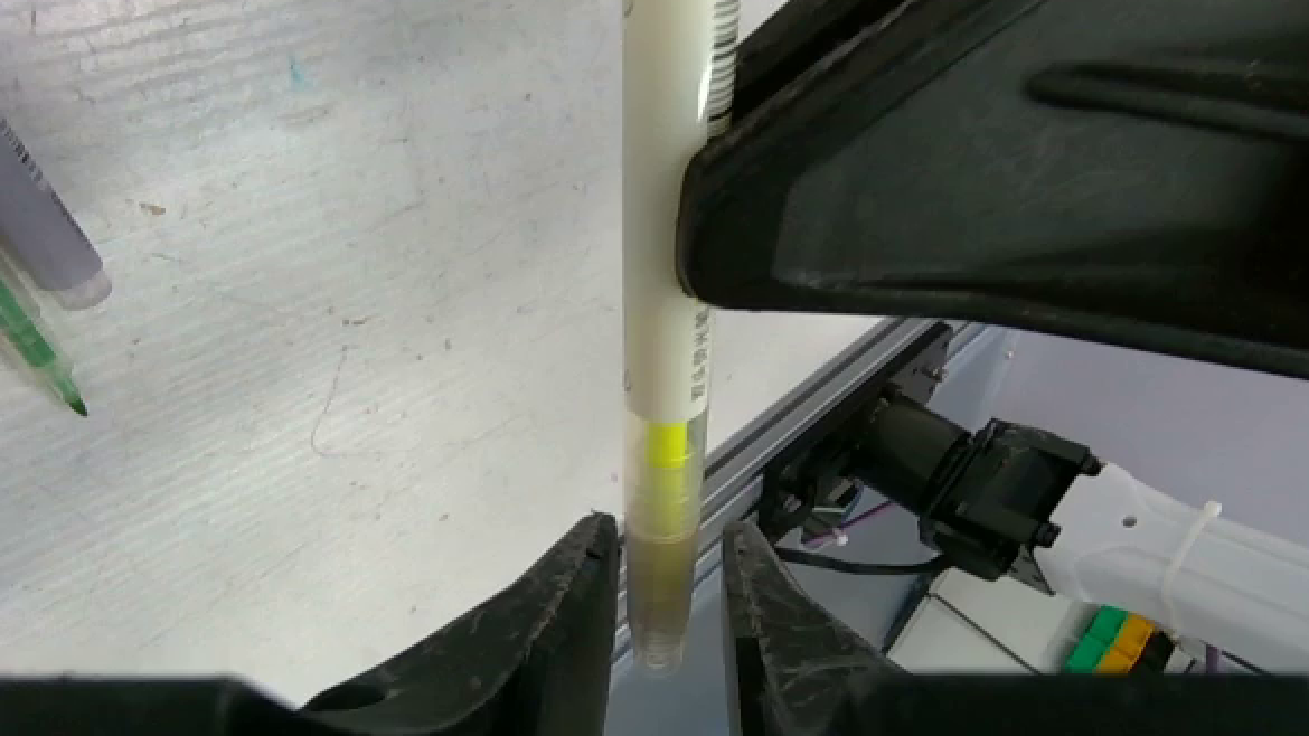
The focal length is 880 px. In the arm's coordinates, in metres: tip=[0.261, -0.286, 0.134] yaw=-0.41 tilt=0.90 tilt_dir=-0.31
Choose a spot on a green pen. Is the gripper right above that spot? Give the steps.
Green pen: at (41, 354)
Where the gripper would land: (275, 281)
Gap right in the image ≈ -0.049 m
Gap up in the image ≈ 0.012 m (measured parallel to the ground, though from here the point appears below the landing spot)
Image right, in the arm's axes = (cos(yaw), sin(yaw)) = (cos(-0.41), sin(-0.41)) = (0.917, -0.399)
Image up, in the arm's axes = (-sin(yaw), cos(yaw)) = (0.399, 0.917)
Move = gap right · image right + gap up · image up = -0.049 · (0.917, -0.399) + 0.012 · (0.399, 0.917) = (-0.040, 0.031) m
New position = tip + move = (0.261, -0.286) + (-0.040, 0.031) = (0.221, -0.255) m
Distance to move = √((-0.040)² + 0.031²) = 0.051 m
Lined up (within 0.02 m)? 0.051 ≥ 0.02, so no
